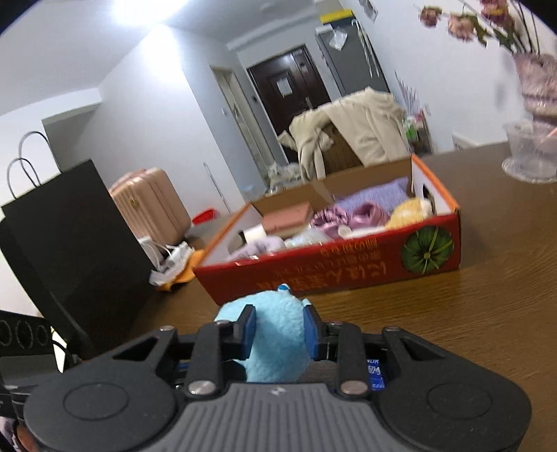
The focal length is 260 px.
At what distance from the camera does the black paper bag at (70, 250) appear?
About 0.339 meters.
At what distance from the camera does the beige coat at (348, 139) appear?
About 1.008 meters.
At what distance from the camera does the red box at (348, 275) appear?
About 0.268 meters.
